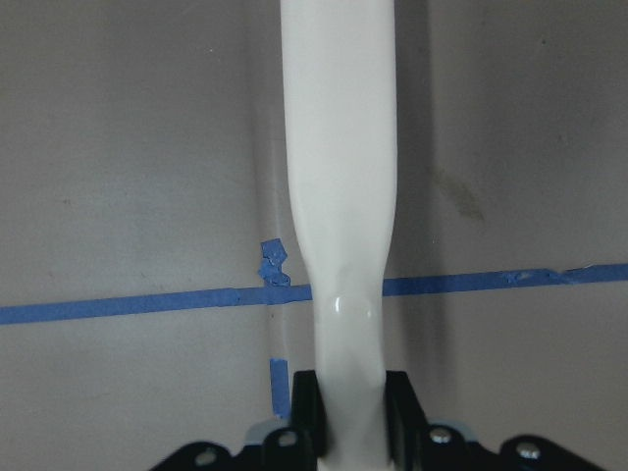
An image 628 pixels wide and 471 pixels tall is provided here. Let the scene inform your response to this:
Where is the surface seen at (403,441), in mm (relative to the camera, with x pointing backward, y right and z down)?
(-127, 24, 57)

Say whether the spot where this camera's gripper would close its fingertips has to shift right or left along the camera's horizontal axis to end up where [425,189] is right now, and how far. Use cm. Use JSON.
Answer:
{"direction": "right", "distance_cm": 4.8}

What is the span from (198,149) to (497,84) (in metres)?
0.163

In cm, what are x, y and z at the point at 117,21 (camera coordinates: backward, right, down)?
(-23.2, -10.1, -10.9)

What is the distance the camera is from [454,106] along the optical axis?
244 mm

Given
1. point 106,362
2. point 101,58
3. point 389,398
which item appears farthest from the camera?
point 106,362

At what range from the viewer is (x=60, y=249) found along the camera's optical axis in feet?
0.808

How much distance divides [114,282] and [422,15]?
0.714ft

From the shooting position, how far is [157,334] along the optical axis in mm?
255

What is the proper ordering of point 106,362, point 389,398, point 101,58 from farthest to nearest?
point 106,362 → point 101,58 → point 389,398

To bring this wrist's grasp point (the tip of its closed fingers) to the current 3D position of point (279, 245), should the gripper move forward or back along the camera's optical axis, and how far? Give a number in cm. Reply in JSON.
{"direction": "forward", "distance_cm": 9.0}

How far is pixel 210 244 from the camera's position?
0.249 m

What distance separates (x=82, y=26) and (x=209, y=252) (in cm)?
13.2

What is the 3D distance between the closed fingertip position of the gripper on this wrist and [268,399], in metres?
0.115

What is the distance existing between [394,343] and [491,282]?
6.4 centimetres

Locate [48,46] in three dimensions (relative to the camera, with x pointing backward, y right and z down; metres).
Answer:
(-0.232, -0.137, -0.097)

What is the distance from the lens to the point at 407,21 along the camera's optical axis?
23.7 centimetres

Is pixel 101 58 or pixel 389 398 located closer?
pixel 389 398

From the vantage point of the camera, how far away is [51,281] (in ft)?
0.815

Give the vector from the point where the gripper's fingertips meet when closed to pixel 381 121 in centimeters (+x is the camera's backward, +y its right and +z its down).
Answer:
(-0.7, 1.2, -10.0)

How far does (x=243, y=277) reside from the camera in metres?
0.252

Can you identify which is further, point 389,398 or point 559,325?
point 559,325

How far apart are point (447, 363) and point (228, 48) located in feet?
0.692

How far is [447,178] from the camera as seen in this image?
249 mm

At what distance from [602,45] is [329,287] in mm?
208

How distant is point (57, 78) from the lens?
0.769 feet

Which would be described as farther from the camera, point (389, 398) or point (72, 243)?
point (72, 243)
